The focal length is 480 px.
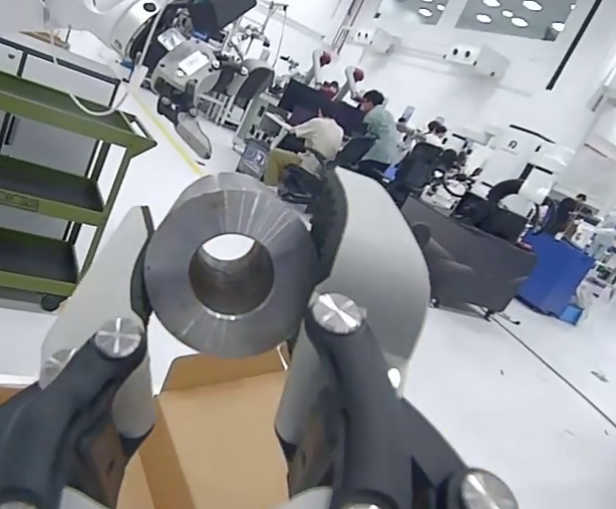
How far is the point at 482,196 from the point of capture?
3.58 meters

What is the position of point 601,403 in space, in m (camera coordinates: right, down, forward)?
(1.806, 0.925, 3.364)

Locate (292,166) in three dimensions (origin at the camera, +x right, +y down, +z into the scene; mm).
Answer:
(-153, -737, 4106)

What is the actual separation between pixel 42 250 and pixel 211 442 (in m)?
1.43

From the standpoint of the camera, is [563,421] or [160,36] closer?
[160,36]

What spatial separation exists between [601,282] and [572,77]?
2394 millimetres

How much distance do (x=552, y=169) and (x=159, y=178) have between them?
8.418ft

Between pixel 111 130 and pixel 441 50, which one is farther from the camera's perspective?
pixel 441 50

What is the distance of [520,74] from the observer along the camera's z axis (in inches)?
247.85

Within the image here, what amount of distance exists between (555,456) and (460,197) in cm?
177.0

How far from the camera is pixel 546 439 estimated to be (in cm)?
260.2

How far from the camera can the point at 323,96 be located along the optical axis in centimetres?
403.8

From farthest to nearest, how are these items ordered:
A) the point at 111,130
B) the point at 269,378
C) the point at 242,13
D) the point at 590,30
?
the point at 590,30
the point at 111,130
the point at 269,378
the point at 242,13

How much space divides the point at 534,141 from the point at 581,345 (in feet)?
6.27

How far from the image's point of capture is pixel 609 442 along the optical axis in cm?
291.1

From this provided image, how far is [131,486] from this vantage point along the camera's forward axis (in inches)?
22.87

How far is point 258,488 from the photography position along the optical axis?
0.57m

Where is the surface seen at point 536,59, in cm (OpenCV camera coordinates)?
(278.2, -238.1, 621.8)

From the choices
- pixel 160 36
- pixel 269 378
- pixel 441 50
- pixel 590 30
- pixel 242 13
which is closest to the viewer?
pixel 242 13

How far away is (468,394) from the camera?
2.65 meters

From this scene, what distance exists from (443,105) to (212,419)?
22.036ft

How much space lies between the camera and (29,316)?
1.59m

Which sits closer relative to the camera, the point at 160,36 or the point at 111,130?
the point at 160,36
